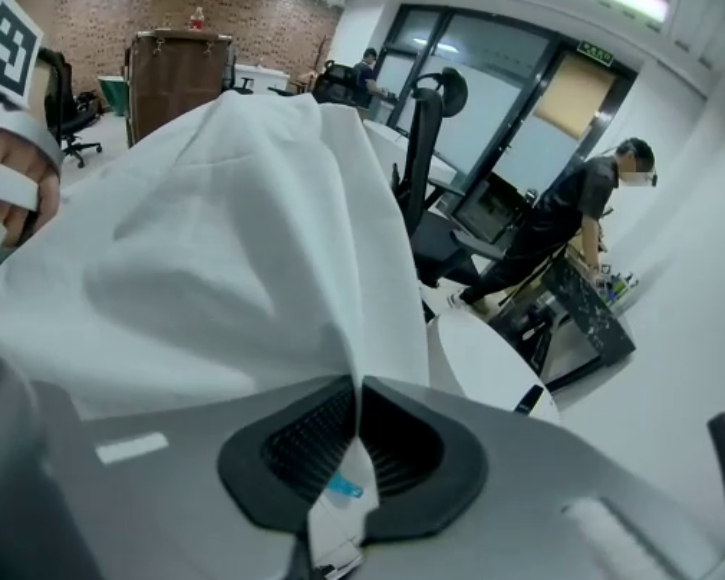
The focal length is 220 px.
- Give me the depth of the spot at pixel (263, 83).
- 8.3 feet
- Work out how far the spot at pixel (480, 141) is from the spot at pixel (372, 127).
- 4.5 feet
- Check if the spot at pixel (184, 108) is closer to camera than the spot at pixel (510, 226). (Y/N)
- Y
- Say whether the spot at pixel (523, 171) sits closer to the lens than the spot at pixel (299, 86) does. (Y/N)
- Y
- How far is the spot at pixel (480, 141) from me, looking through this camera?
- 6.6 feet
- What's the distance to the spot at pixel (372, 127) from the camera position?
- 7.8 feet
